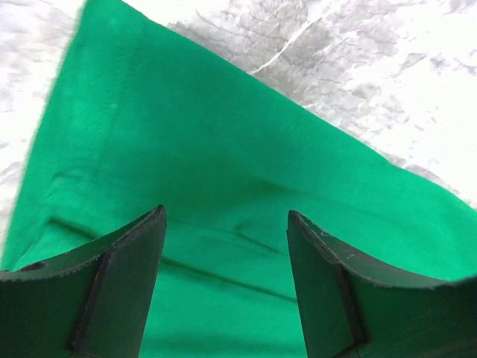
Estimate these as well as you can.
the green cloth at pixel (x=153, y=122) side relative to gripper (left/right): left
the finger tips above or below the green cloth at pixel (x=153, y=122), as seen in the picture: below
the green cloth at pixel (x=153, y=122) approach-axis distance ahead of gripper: 4 cm
